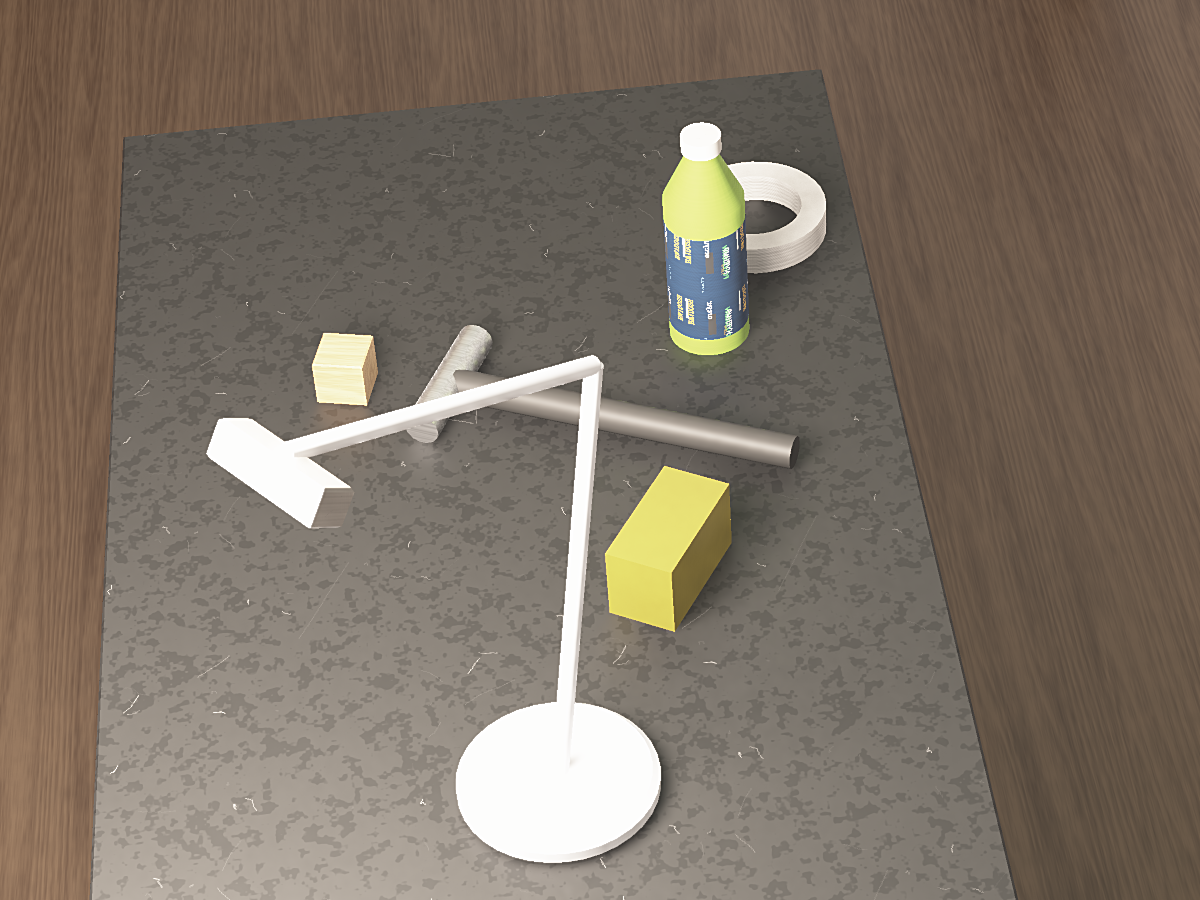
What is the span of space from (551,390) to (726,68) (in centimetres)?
145.5

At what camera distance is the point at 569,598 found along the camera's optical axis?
2057 mm

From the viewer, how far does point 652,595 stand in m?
2.244

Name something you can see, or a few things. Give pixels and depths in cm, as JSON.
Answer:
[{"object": "block", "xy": [668, 548], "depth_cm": 223.9}, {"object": "bottle", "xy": [705, 247], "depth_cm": 241.0}]

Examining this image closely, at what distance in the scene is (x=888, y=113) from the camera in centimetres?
372.0

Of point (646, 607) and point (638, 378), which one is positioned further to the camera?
point (638, 378)

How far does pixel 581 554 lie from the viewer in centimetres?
203.6

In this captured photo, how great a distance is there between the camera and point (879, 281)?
137.50 inches

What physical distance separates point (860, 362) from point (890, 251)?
1.084m

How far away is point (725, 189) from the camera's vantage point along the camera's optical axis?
7.852ft

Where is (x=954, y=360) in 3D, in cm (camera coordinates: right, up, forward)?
(37.2, 9.4, 338.7)

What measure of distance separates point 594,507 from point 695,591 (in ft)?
0.404

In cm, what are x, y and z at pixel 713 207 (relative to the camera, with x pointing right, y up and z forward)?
(8.4, 17.9, 239.2)

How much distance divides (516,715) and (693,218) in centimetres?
42.9

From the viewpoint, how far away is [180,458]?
2.426 m

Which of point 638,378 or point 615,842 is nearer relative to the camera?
point 615,842

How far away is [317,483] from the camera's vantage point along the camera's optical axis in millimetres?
1763

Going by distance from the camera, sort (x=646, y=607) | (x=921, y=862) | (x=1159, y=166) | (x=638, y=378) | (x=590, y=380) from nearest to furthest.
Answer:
1. (x=590, y=380)
2. (x=921, y=862)
3. (x=646, y=607)
4. (x=638, y=378)
5. (x=1159, y=166)
